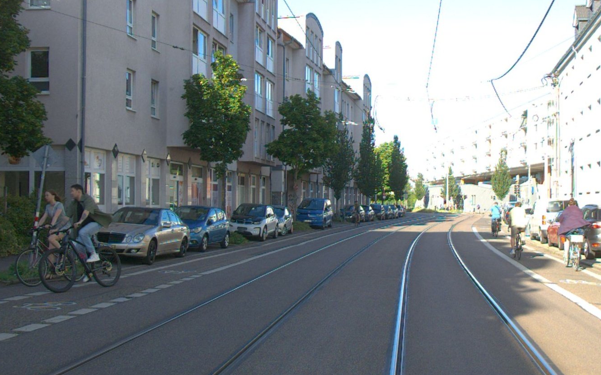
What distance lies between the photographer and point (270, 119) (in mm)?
47077

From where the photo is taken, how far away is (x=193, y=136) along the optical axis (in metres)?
31.1

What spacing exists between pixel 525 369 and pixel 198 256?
684 inches

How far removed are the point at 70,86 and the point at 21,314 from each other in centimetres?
1542

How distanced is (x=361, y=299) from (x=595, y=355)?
4681 millimetres

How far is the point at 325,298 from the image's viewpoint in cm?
1188

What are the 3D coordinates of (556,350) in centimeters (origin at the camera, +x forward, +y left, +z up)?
(758, -271, -165)

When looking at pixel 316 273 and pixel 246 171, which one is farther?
pixel 246 171

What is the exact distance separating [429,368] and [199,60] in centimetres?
2827

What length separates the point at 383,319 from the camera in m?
9.69

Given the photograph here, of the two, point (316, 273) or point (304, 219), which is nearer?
point (316, 273)

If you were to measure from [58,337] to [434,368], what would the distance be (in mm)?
4326

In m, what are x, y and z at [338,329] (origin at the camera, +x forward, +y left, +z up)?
(8.84, -0.46, -1.65)

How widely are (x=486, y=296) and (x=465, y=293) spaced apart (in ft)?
1.59

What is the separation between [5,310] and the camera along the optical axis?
10.6m

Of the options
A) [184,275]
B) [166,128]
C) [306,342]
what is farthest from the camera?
[166,128]

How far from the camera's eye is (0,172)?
25198mm

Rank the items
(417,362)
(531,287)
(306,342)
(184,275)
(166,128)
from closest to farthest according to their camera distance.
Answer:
(417,362)
(306,342)
(531,287)
(184,275)
(166,128)

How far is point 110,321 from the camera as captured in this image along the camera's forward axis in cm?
968

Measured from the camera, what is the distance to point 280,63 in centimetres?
5317

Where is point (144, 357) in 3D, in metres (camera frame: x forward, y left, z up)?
(7.40, 1.56, -1.63)

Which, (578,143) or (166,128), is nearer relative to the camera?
(166,128)

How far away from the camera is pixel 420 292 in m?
12.6
